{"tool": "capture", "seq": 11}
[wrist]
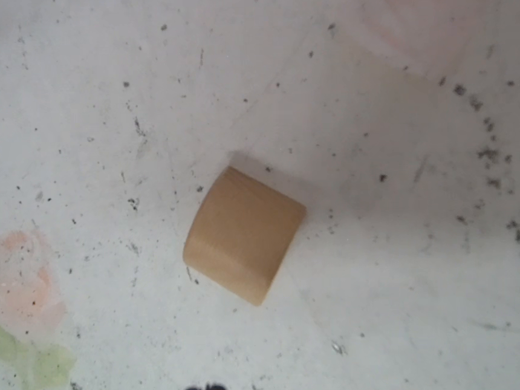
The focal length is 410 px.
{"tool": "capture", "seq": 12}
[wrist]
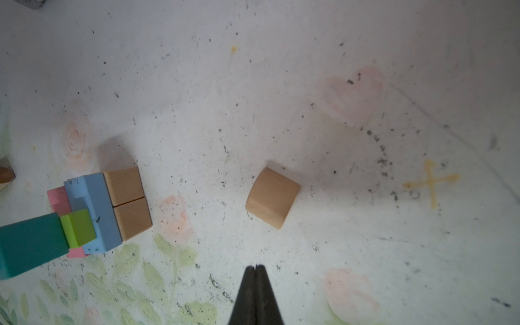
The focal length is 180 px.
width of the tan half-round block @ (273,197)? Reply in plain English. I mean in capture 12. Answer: A grasp on the tan half-round block @ (273,197) requires a jaw opening of about 29 millimeters.
